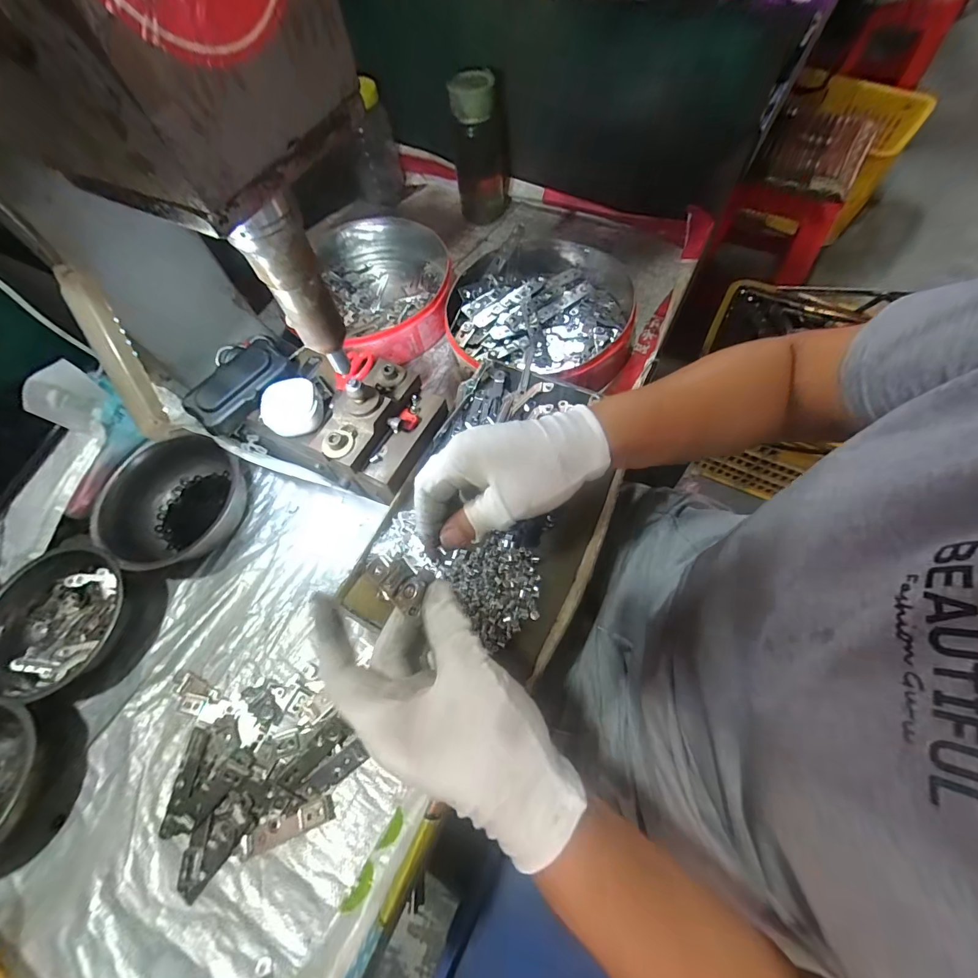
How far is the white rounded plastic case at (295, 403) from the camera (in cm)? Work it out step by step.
Edge pixels: (259, 407), (324, 407)
Physical size ≈ 6.4 cm
Size in the image = 324 - 259 = 65 px
Focal length ≈ 430 px
Depth = focal length · physical size / size in the image = 430 · 6.4 / 65 = 42.3 cm
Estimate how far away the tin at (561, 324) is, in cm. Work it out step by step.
Edge pixels: (445, 315), (636, 315)
Physical size ≈ 25.9 cm
Size in the image = 636 - 445 = 191 px
Depth = focal length · physical size / size in the image = 430 · 25.9 / 191 = 58.3 cm
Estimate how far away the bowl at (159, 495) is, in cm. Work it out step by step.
Edge pixels: (94, 504), (248, 504)
Physical size ≈ 17.8 cm
Size in the image = 248 - 94 = 154 px
Depth = focal length · physical size / size in the image = 430 · 17.8 / 154 = 49.7 cm
